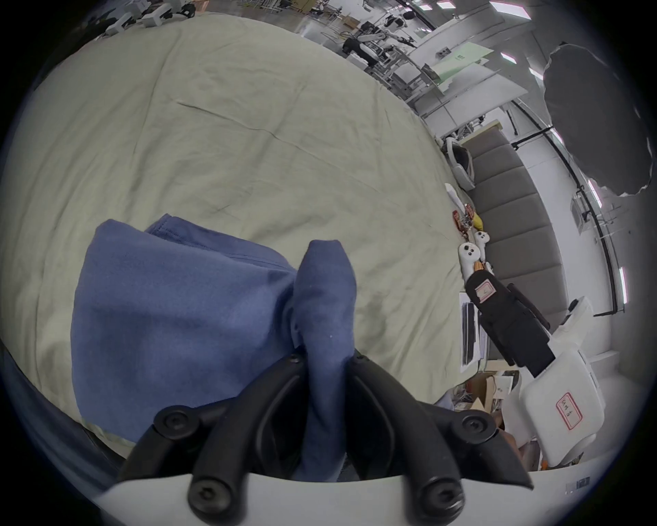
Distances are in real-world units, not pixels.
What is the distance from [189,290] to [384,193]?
1.013ft

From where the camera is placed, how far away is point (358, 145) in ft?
1.000

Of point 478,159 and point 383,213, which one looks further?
point 478,159

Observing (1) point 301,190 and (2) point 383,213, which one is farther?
(2) point 383,213

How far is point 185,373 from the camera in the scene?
0.094 meters

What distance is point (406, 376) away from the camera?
9.51 inches

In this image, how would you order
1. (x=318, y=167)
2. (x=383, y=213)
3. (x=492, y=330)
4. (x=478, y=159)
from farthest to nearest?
(x=478, y=159)
(x=383, y=213)
(x=318, y=167)
(x=492, y=330)

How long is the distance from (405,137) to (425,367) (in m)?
0.586

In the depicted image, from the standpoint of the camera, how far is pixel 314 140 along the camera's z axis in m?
0.244

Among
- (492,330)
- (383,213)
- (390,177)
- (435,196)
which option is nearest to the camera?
(492,330)

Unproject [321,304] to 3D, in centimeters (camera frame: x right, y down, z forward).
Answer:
(-0.4, 2.2, 10.3)

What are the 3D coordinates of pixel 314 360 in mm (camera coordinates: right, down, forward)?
(-7, 48, 90)

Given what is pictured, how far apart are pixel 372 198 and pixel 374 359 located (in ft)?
0.750

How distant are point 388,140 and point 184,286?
0.479 metres

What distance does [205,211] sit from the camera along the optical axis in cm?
14.5

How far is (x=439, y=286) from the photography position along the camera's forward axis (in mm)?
350

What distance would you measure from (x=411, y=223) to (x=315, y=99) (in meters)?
0.297

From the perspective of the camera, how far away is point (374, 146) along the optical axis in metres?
0.338

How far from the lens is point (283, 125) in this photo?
21.8cm

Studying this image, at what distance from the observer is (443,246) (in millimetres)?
408

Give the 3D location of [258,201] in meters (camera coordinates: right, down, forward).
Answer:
(-0.068, -0.061, 0.177)

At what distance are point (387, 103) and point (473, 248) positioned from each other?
55.2 centimetres

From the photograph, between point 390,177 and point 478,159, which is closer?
point 390,177
